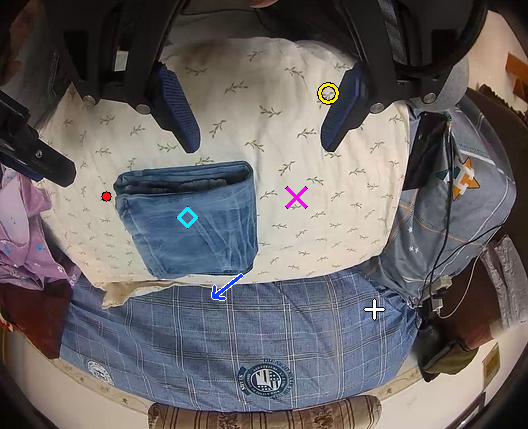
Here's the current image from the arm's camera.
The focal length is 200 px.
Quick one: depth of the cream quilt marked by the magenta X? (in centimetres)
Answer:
~36.7 centimetres
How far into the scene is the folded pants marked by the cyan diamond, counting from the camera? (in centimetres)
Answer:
~29.5 centimetres
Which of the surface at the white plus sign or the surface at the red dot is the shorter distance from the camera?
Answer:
the surface at the red dot
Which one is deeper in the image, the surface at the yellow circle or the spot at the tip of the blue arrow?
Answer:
the spot at the tip of the blue arrow
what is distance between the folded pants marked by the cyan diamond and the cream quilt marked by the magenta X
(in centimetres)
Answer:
~19.2 centimetres
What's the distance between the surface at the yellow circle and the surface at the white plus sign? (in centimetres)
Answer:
~68.1 centimetres
